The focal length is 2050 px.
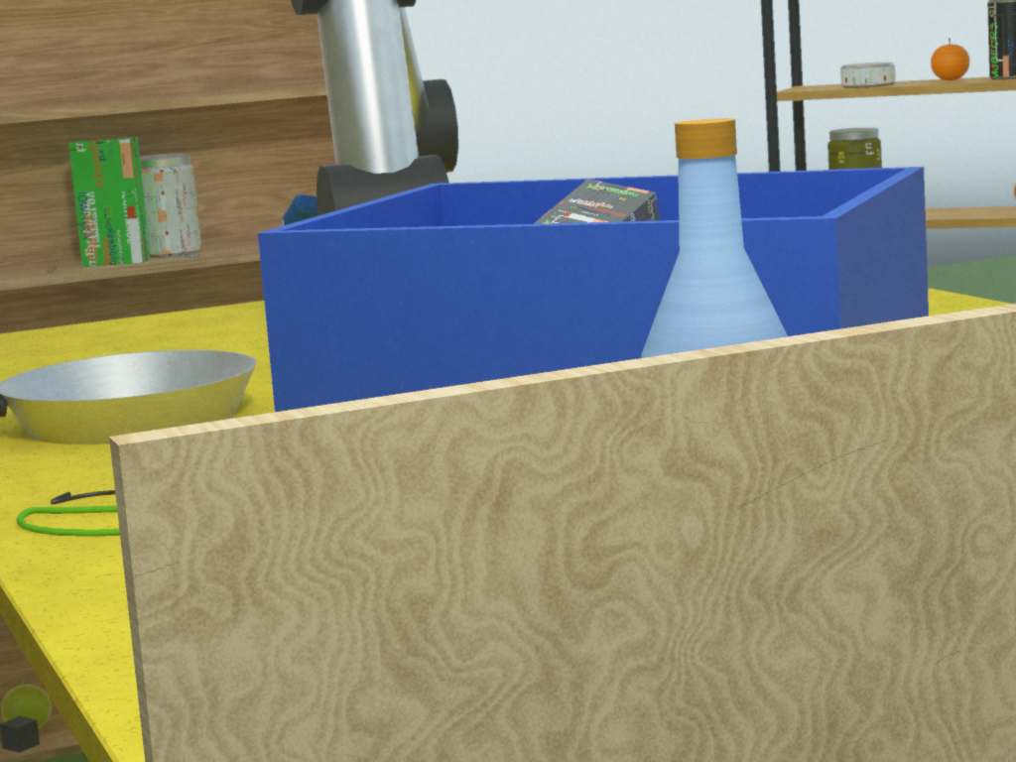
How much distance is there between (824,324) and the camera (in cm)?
126.7

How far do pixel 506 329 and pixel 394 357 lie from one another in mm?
85

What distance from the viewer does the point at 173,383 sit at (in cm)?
200.7

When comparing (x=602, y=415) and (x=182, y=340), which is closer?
(x=602, y=415)

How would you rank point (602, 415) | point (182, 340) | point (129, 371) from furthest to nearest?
point (182, 340) → point (129, 371) → point (602, 415)

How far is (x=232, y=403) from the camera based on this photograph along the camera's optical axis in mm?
1879

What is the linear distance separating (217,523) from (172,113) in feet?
7.359

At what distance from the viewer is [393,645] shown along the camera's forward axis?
920 mm

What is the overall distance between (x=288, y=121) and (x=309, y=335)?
5.769 ft

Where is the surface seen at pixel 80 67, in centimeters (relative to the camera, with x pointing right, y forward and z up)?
(-62.3, 298.4, 45.6)

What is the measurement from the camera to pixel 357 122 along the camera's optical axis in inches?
69.57

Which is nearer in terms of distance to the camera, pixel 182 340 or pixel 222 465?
pixel 222 465

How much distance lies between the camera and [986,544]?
1.036 m

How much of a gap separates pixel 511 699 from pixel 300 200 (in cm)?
123.7

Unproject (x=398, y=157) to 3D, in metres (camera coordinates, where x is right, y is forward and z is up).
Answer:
(-0.095, 1.770, 0.193)

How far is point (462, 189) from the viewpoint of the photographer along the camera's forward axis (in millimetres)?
1651

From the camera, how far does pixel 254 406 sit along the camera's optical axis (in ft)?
6.378

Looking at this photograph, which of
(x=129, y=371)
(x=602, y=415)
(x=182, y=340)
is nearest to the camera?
(x=602, y=415)

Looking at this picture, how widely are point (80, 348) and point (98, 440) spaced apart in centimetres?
56.1

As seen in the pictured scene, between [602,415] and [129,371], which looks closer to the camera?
[602,415]

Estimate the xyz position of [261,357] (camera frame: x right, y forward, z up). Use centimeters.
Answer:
(-26.6, 221.0, 2.5)

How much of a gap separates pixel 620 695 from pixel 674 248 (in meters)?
0.403

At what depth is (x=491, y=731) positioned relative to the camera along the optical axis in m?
0.945
